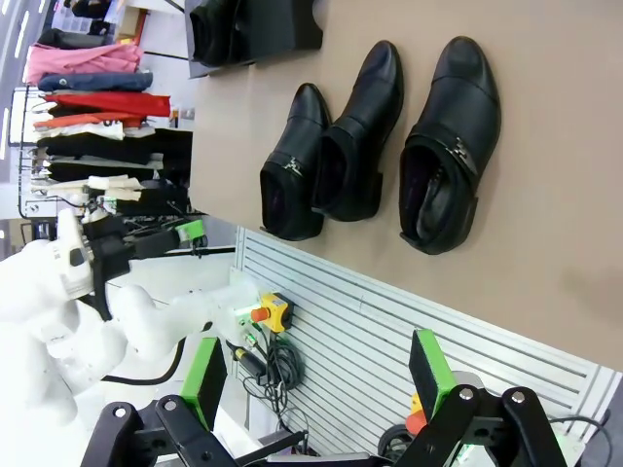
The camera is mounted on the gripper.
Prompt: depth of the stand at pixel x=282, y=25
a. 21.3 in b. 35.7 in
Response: a. 21.3 in

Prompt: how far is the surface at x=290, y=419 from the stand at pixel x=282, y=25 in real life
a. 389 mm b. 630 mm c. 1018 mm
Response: c. 1018 mm

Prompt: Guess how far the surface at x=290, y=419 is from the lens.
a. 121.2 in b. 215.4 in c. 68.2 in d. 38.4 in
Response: d. 38.4 in

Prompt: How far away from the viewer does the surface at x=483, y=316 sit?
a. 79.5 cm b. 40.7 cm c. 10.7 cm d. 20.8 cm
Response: b. 40.7 cm

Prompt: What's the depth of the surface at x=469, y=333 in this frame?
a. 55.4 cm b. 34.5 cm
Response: a. 55.4 cm

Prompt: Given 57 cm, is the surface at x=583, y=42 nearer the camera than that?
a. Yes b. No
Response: a. Yes

